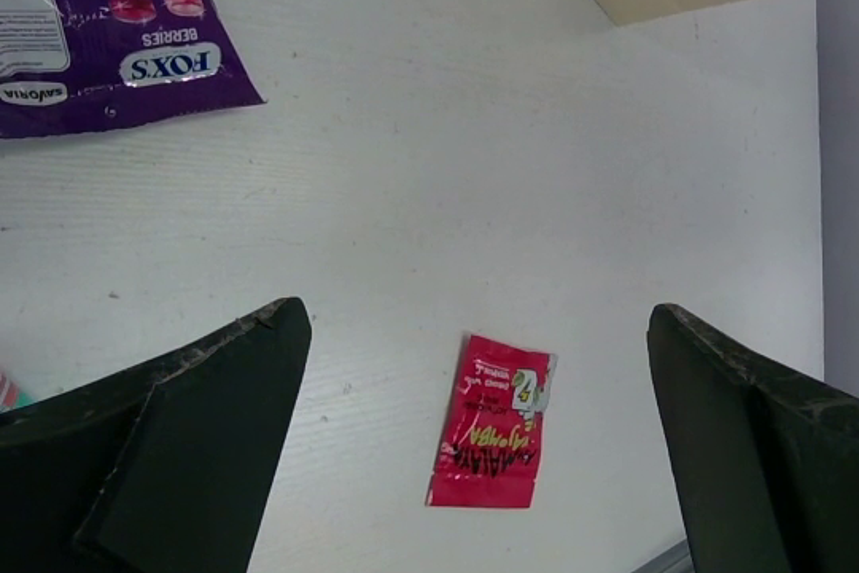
TCP lateral offset to the purple-and-white pack = left by 15 centimeters
fingertips to the purple-and-white pack along approach axis = 14 centimeters
